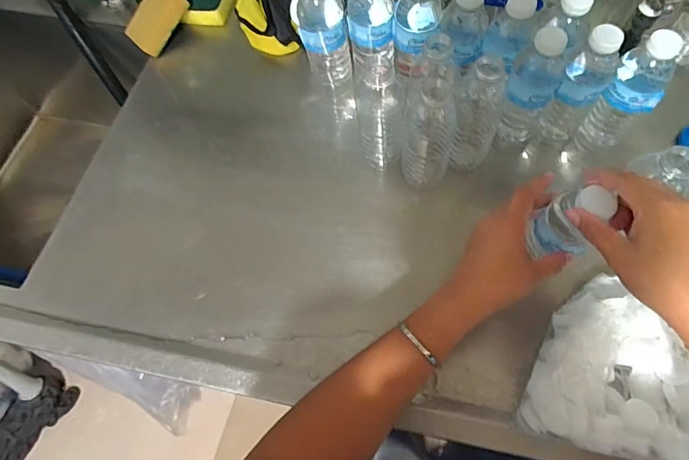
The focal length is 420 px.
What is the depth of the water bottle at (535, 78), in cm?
51.4
